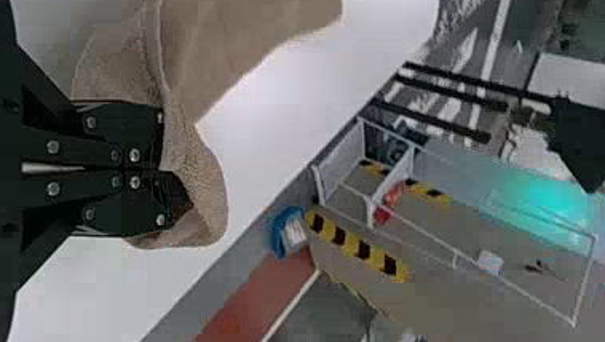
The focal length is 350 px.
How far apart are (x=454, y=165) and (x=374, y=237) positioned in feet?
2.549

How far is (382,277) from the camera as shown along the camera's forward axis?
225.2 centimetres

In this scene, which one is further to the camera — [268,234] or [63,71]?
[268,234]

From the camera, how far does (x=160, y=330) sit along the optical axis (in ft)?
5.750

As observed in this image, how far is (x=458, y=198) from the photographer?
7.794 ft

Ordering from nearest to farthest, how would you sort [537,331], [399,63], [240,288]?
[399,63], [537,331], [240,288]

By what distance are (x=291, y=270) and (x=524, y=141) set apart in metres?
7.608

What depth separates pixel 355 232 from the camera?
2.311 metres

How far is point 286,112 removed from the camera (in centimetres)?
53.7

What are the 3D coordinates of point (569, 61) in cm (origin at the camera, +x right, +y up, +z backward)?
(483.3, 198.3, -606.6)

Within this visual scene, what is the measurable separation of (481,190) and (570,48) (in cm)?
548.0

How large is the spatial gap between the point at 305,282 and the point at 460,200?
4.758 feet

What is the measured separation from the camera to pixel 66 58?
11.16 inches

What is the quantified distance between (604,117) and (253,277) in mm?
2328

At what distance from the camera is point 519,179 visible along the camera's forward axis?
2349mm

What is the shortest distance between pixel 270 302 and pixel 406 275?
42.12 inches

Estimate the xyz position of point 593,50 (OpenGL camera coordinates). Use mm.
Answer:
(4954, 2055, -5694)

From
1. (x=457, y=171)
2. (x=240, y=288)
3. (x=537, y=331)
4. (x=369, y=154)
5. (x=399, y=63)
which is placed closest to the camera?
(x=399, y=63)

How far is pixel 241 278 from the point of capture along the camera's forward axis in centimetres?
216.1

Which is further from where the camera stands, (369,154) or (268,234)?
(369,154)

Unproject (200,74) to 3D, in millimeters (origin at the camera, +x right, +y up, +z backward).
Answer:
(-114, 108, -388)

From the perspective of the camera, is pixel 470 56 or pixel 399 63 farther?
pixel 470 56

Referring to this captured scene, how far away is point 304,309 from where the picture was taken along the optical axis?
321.4 cm
